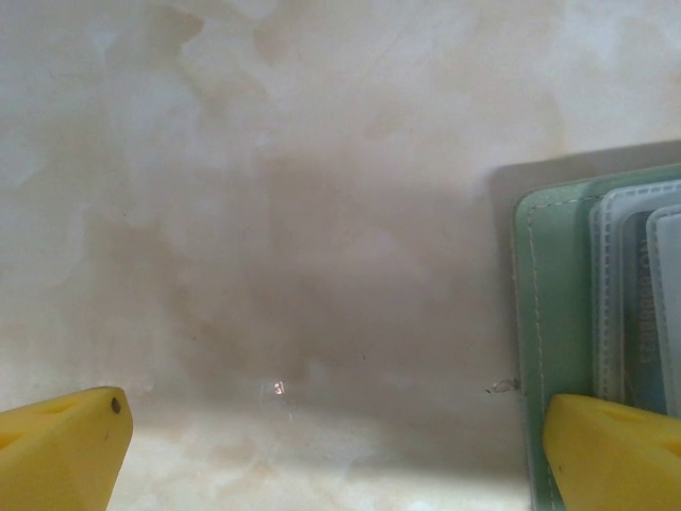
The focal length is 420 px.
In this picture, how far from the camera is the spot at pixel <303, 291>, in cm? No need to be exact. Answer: Approximately 10 centimetres.
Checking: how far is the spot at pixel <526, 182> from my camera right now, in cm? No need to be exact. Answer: Estimated at 9 centimetres.
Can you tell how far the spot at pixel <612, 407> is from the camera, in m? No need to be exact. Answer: That's 0.08 metres.
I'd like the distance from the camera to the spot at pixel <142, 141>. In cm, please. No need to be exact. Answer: Depth: 10 centimetres.
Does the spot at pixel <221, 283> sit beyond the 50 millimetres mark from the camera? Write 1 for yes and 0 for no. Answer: 1
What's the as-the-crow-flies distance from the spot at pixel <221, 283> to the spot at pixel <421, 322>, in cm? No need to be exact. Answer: Approximately 5 centimetres.
